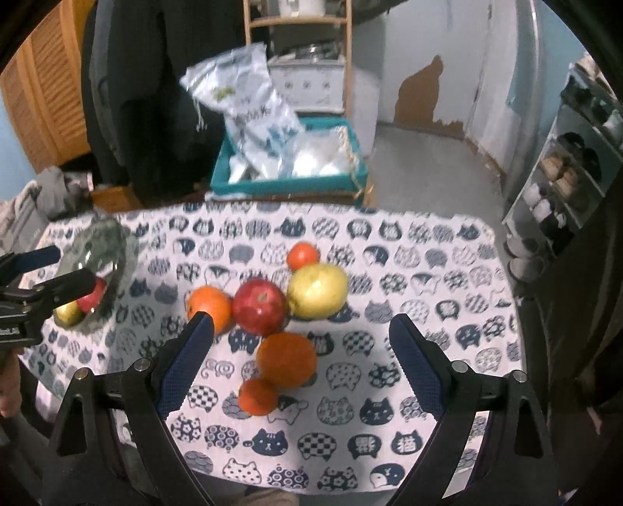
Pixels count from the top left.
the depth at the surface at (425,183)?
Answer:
103.0 centimetres
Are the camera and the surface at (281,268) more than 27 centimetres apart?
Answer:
yes
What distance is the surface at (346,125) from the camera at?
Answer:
61.5 centimetres
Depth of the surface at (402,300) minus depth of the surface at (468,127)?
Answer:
-94.1 centimetres
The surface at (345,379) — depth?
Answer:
25.6 centimetres
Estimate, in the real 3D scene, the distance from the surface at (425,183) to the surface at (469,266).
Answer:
87.0 centimetres
